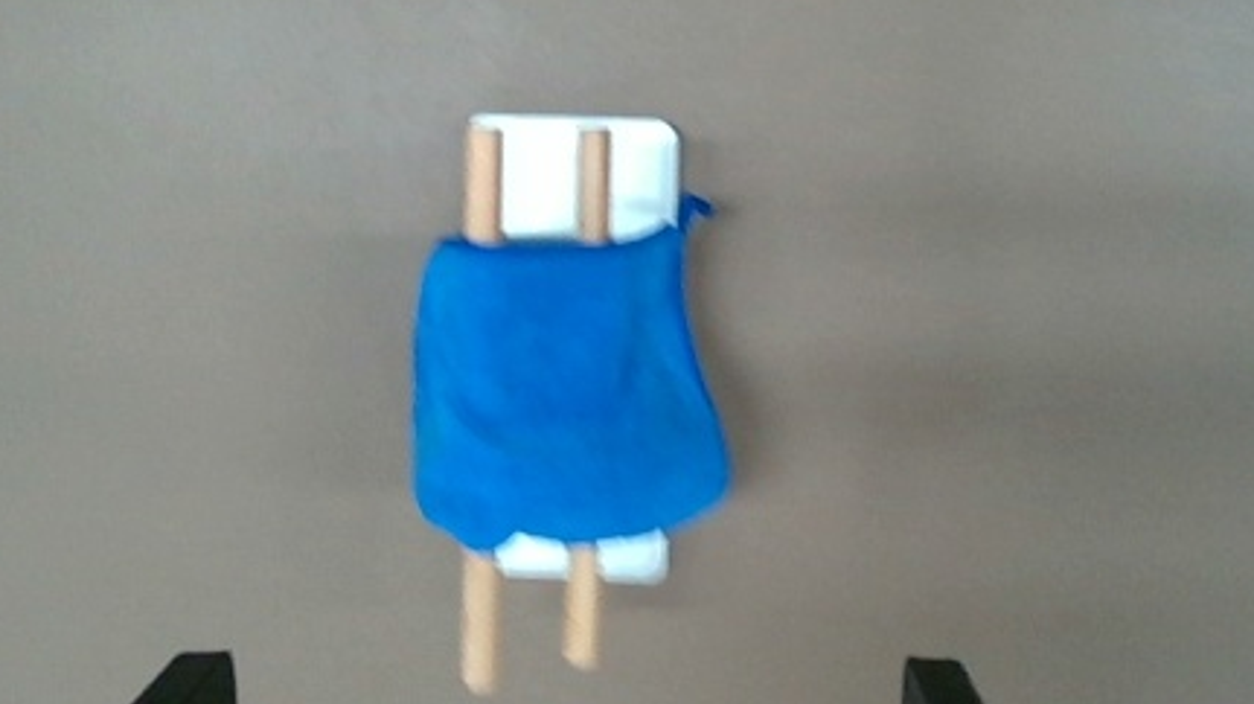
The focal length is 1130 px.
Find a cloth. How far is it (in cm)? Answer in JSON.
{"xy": [562, 411], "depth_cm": 47.3}
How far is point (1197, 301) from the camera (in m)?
0.56
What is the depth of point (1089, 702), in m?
0.60
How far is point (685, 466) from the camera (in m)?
0.51
